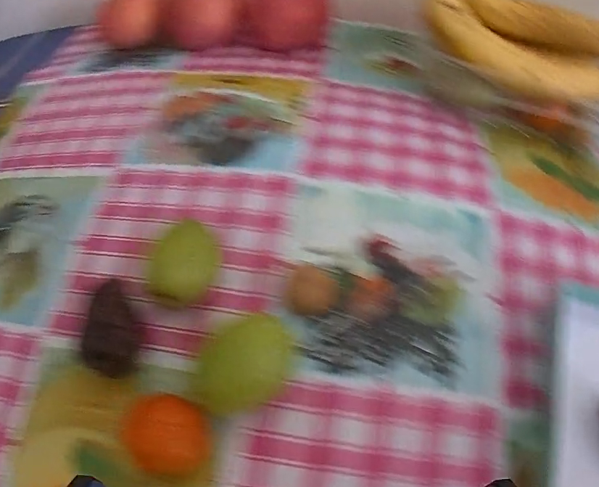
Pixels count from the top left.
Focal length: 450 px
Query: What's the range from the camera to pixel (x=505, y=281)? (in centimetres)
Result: 23.8 cm
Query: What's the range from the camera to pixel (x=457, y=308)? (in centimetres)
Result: 22.8 cm
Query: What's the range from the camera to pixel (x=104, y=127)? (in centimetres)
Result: 31.3 cm
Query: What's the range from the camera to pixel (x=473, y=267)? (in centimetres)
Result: 24.3 cm
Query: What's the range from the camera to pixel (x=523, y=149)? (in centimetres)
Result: 30.7 cm
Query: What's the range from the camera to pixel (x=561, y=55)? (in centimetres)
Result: 29.6 cm
